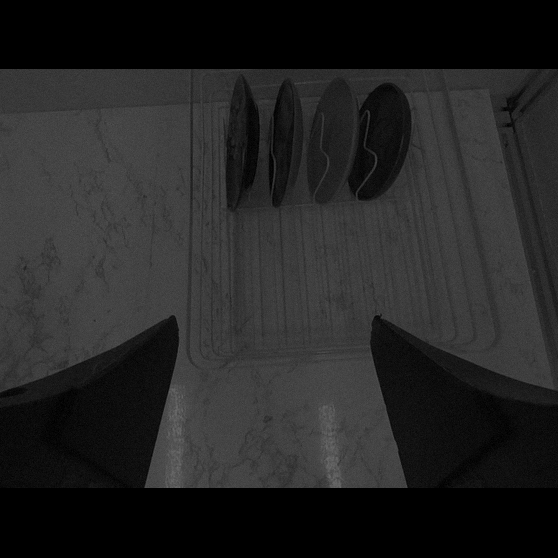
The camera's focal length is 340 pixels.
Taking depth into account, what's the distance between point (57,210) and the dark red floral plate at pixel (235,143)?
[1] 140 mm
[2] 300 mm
[2]
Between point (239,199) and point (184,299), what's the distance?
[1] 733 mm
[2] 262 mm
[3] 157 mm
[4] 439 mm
[3]
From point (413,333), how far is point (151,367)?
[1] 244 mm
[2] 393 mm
[2]
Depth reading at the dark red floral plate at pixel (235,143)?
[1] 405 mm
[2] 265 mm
[1]
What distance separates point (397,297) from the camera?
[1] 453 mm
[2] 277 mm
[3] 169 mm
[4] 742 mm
[1]
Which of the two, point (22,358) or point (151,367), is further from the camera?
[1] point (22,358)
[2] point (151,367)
[1]
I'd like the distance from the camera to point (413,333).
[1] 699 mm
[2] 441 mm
[2]
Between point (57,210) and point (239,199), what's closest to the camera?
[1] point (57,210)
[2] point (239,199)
[2]
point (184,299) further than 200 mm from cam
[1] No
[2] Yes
[2]
